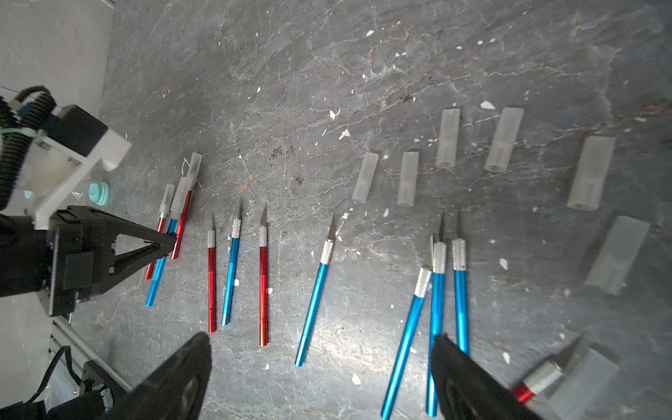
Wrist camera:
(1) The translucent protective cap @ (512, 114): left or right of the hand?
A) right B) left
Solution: A
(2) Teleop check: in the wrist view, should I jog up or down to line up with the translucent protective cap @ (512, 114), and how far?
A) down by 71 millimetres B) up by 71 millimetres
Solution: B
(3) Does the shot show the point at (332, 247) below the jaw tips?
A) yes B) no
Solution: B
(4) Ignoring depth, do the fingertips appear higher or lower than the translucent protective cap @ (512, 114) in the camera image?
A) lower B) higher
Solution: A
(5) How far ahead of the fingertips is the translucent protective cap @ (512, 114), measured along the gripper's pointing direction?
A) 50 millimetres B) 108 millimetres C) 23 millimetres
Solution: B
